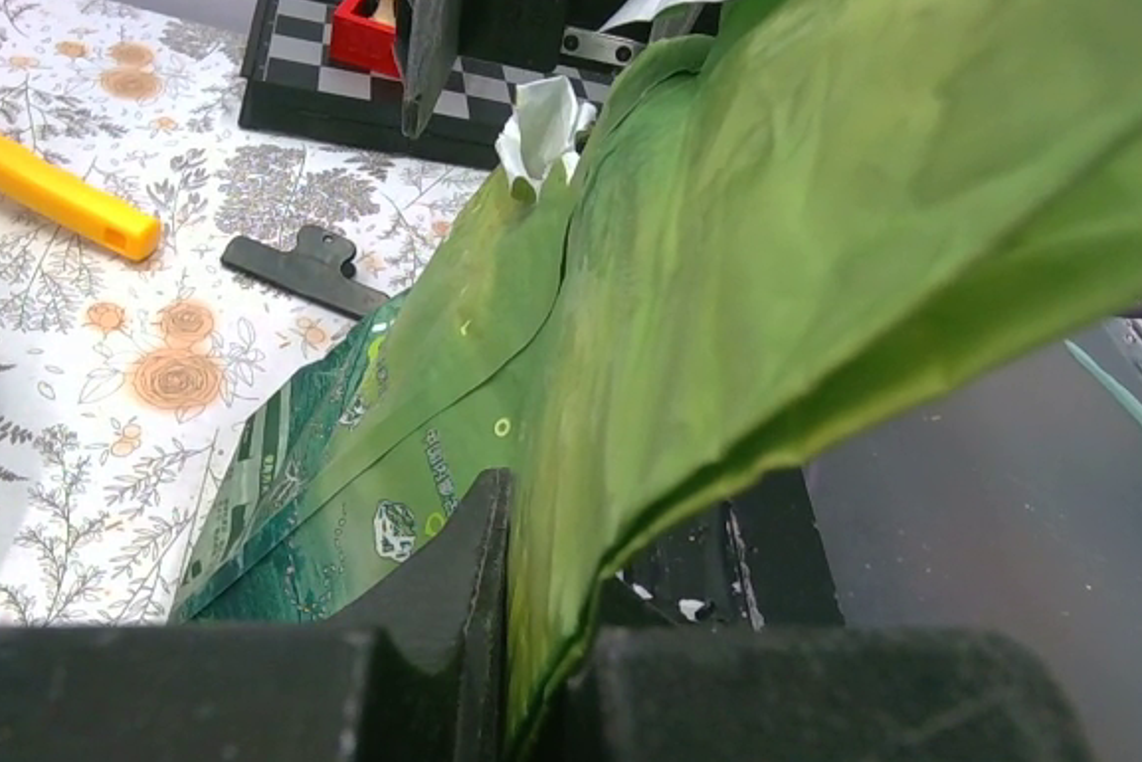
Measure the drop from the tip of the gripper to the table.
approx. 20.2 cm
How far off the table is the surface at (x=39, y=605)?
approx. 0.0 cm
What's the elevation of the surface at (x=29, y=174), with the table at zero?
approx. 3.0 cm
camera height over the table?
approx. 32.0 cm
